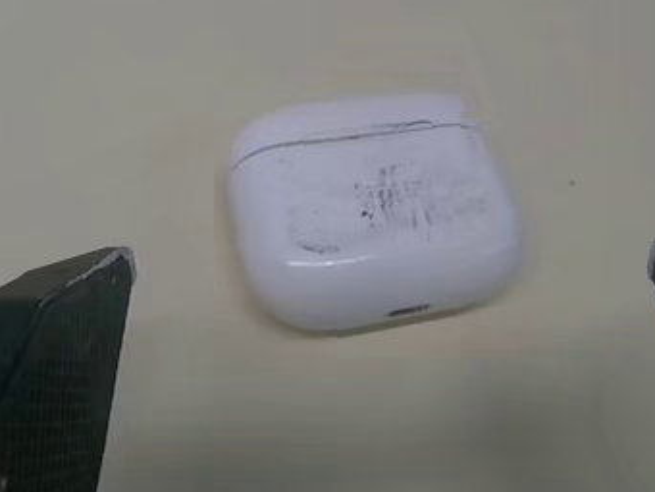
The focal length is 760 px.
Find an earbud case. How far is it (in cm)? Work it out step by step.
Location: (372, 217)
Edges: (233, 237), (504, 183)
Apparent span = √((504 − 233)² + (237 − 183)²) = 276 px
True span ≈ 4.7 cm
Depth = focal length × true span / apparent span = 760 × 4.7 / 276 = 12.9 cm
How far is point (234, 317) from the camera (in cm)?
13.1
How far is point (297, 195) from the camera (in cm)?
12.4
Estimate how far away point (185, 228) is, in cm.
14.1
